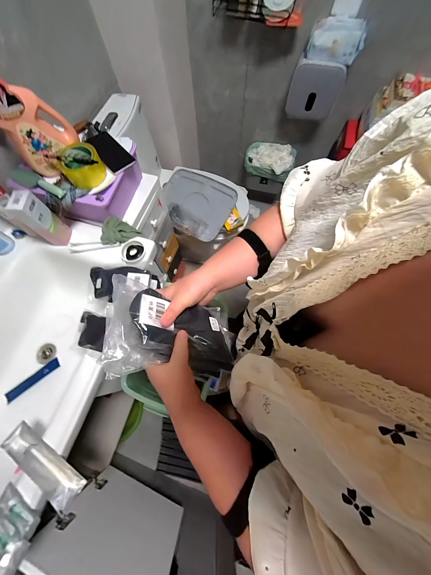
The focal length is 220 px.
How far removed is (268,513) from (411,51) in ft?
4.780

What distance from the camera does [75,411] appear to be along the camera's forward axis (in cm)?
52.5

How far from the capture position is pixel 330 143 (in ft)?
4.177

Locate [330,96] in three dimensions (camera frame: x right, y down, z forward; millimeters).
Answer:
(496, -845, 925)

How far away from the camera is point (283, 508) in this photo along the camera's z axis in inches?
10.10

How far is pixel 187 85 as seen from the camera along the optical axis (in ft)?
3.602

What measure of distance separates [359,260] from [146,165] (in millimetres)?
1316

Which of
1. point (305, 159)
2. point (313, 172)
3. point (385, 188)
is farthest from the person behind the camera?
point (305, 159)

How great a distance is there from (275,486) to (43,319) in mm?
769

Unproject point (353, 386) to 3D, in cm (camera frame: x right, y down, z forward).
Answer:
(10.9, 7.6, 19.3)

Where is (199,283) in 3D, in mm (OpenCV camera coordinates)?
(-29, -11, 350)

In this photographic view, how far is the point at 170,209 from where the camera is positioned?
980mm

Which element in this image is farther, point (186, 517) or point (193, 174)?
point (193, 174)

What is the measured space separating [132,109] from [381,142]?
110.5 centimetres

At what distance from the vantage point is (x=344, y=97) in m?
0.980

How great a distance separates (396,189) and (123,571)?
930mm

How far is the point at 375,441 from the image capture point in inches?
6.29

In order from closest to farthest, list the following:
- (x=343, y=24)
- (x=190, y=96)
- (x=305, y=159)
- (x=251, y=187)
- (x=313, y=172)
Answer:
(x=313, y=172) < (x=343, y=24) < (x=190, y=96) < (x=305, y=159) < (x=251, y=187)

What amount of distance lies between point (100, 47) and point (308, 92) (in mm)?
877

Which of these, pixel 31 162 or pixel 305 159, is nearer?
pixel 31 162

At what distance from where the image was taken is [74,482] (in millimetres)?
447

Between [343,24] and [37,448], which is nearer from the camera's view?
[37,448]

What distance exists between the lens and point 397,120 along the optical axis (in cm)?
17.9
